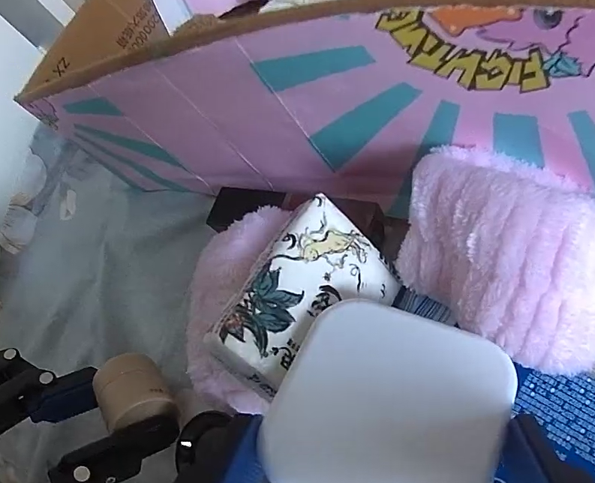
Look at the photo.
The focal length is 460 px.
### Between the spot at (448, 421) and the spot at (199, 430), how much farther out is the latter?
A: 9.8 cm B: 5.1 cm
B

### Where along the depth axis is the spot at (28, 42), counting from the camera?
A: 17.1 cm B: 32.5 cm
B

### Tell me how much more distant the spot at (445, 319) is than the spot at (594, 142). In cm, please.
2.8 cm

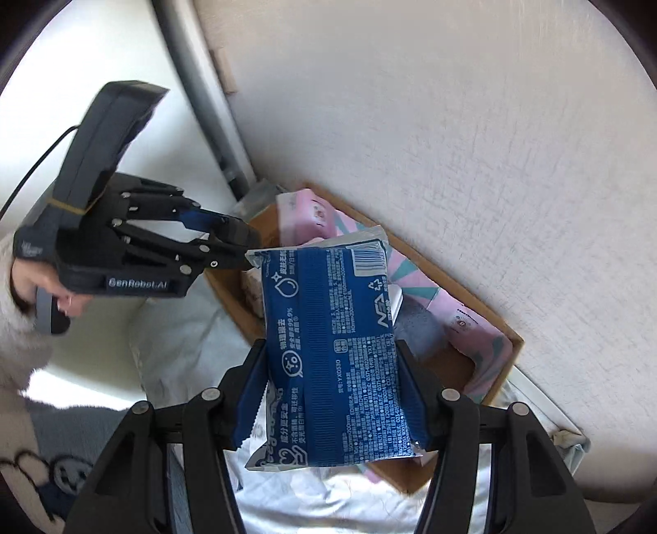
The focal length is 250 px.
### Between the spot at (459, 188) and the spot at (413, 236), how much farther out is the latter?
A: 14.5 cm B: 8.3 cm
B

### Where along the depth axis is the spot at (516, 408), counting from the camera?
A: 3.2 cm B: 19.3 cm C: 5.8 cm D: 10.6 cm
C

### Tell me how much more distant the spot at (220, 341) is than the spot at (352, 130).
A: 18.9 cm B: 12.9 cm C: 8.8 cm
B

